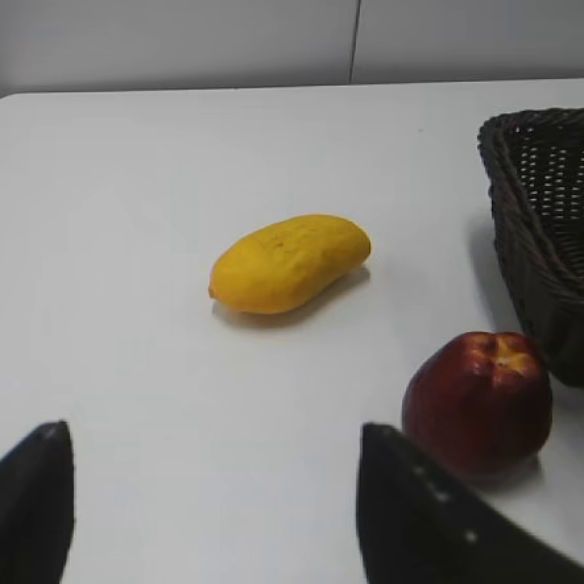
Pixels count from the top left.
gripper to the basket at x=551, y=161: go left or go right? Right
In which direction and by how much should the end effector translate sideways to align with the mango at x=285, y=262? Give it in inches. Right: 2.0in
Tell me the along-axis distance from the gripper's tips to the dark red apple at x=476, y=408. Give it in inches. Approx. 7.8in
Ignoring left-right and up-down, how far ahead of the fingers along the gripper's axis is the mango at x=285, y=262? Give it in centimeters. Approx. 31.7cm
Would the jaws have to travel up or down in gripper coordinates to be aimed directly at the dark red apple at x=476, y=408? Down
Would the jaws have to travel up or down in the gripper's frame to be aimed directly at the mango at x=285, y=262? Down
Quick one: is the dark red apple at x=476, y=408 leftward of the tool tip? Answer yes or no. No
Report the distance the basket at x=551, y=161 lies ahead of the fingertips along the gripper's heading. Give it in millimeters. Approx. 372mm
